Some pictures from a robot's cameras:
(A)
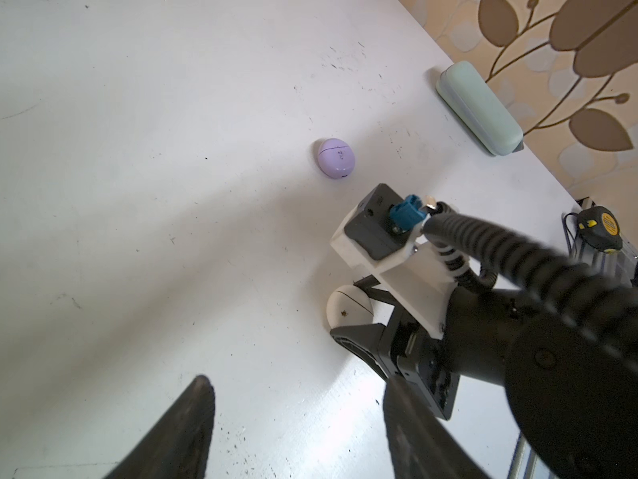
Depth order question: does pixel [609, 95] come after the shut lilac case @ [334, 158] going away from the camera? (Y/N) Y.
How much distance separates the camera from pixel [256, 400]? About 22.0 centimeters.
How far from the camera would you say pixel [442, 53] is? About 59.6 centimeters.
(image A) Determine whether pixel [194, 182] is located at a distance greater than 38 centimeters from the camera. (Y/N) N.
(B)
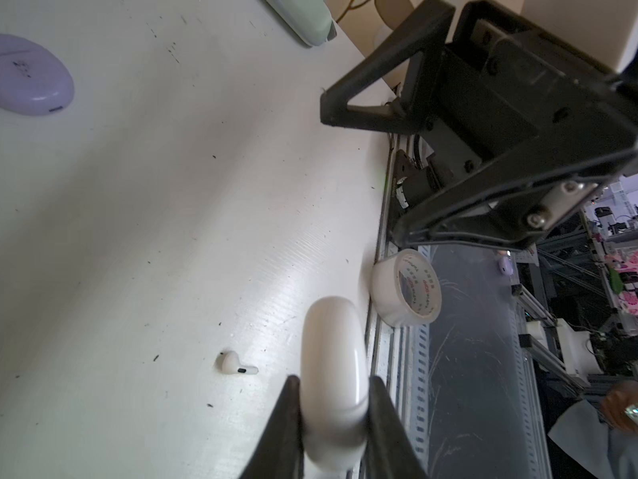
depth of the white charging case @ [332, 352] About 7.8 centimeters.
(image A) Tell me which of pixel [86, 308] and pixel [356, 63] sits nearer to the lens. Pixel [86, 308].
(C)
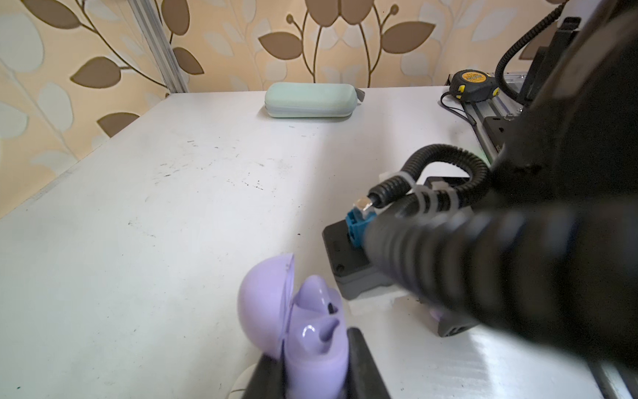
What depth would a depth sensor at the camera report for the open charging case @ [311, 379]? About 6.9 centimeters.
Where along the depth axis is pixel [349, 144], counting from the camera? About 41.2 centimeters.
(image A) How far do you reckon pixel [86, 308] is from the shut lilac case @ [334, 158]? About 27.5 centimeters.
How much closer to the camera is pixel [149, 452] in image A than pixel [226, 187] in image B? 21.7 centimeters.
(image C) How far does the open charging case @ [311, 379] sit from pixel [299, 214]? About 24.5 centimeters.
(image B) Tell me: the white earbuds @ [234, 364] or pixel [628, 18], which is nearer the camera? Pixel [628, 18].
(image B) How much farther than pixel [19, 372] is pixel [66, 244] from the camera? About 2.8 centimeters.
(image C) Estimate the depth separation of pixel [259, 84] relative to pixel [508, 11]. About 18.8 centimeters.
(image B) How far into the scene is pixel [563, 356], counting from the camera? About 70.8 centimeters.
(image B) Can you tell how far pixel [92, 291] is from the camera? About 19.5 centimeters.
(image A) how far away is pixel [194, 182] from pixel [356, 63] About 34.5 centimeters.
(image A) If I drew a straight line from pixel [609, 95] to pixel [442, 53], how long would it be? About 30.7 centimeters.
